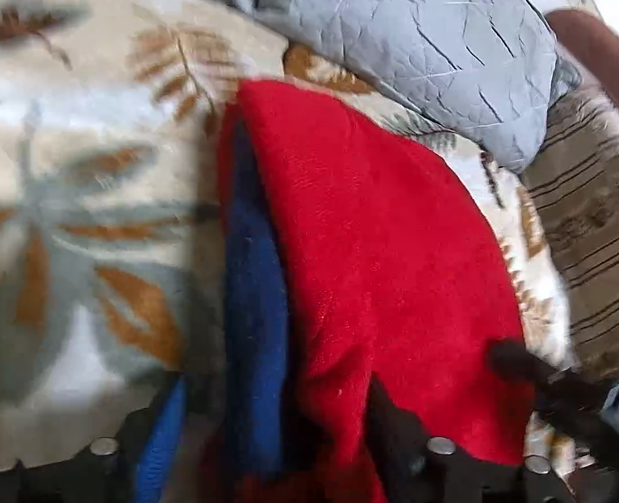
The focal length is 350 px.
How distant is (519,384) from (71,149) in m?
0.271

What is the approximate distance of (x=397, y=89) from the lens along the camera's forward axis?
372 mm

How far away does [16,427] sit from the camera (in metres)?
0.072

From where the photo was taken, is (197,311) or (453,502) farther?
(197,311)

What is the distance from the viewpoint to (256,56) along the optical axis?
27.3 centimetres

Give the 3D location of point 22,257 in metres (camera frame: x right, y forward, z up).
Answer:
(-0.108, 0.100, 0.001)

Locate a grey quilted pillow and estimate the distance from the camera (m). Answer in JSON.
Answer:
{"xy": [413, 12], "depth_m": 0.316}

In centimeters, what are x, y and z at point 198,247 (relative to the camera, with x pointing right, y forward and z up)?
(-5.0, 15.3, 0.2)

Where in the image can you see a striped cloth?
(613, 239)

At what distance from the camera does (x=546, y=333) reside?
0.359 meters

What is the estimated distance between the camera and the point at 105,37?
0.599ft

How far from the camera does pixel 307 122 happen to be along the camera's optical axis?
163 mm

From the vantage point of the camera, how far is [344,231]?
13.1 cm

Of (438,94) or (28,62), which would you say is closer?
(28,62)

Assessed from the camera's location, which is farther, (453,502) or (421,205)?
(421,205)

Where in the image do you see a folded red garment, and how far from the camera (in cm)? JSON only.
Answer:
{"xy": [379, 262], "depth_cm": 14.4}

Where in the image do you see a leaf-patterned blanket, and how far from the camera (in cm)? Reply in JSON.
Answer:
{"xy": [3, 194], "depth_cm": 10.3}

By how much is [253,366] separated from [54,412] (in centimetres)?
7.1

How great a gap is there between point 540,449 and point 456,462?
28.6 centimetres

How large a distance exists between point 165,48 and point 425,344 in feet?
0.833

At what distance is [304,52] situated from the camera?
1.025 feet
